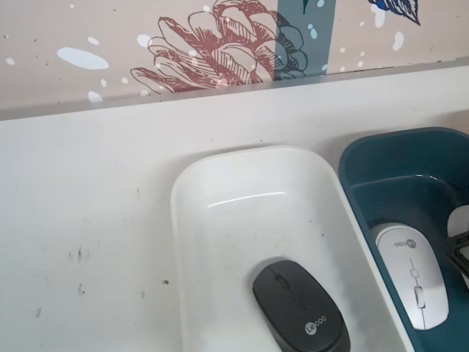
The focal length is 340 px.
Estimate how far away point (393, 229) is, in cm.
33.8
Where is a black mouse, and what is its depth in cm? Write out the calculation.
Pixel: (300, 310)
Endpoints: (272, 333), (333, 301)
Size in the image = sqrt((333 - 272)**2 + (333 - 301)**2) = 69 px
Physical size ~ 5.9 cm
Distance = focal length * physical size / size in the image = 340 * 5.9 / 69 = 29.1 cm
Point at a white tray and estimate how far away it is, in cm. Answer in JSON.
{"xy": [259, 204], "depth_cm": 39.2}
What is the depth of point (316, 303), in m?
0.30
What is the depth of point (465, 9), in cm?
52.7
